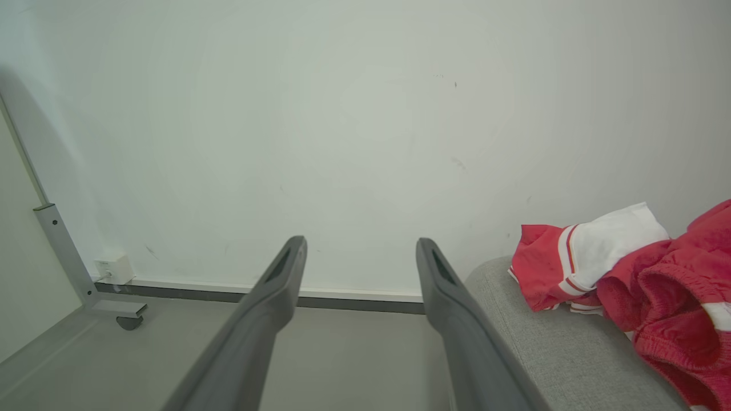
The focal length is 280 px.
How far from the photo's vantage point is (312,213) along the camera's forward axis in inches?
28.28

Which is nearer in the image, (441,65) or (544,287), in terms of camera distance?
(544,287)

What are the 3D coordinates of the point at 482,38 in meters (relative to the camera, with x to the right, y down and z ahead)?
(0.226, -0.360, 0.510)

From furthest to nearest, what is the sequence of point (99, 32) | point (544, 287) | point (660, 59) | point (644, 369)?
point (99, 32) > point (660, 59) > point (544, 287) > point (644, 369)

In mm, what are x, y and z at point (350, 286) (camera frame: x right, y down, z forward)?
(-38, 166, 799)

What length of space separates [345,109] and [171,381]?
2.438 ft

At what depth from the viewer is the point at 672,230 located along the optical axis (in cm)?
59.0

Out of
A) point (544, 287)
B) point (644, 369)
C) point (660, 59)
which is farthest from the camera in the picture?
point (660, 59)

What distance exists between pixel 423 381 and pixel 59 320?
95.9 centimetres

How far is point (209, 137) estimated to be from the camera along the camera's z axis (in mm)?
672

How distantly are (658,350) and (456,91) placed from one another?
514mm

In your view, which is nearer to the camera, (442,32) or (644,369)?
(644,369)

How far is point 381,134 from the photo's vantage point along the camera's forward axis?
61.1 centimetres

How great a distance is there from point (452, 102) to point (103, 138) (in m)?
0.89

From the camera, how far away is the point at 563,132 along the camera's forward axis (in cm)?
55.4

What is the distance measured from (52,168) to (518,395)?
1.22 meters

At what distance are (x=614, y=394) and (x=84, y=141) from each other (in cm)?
116.0

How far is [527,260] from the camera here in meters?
0.35

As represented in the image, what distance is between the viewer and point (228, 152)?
68.0 cm

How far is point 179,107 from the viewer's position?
65.1 cm

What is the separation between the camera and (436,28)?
20.27 inches

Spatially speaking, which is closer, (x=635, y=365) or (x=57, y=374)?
(x=635, y=365)

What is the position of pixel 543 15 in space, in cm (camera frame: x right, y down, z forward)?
(32.6, -38.7, 47.9)
